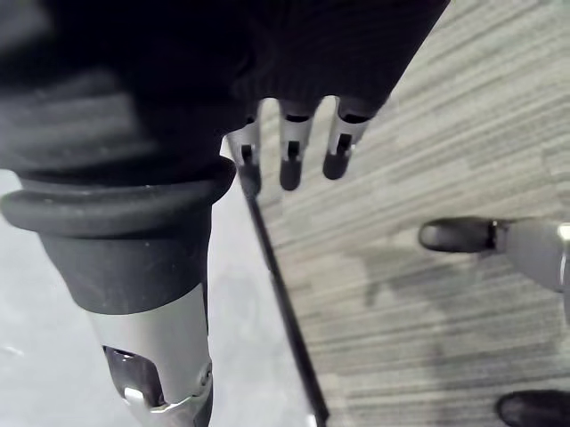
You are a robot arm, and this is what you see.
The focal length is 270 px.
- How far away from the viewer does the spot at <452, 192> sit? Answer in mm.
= 495
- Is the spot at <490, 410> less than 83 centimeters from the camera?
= yes
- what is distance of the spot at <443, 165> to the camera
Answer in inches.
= 19.8
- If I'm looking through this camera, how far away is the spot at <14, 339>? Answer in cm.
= 24.5
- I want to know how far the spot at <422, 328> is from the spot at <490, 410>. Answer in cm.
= 17.0
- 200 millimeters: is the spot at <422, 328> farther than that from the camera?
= yes
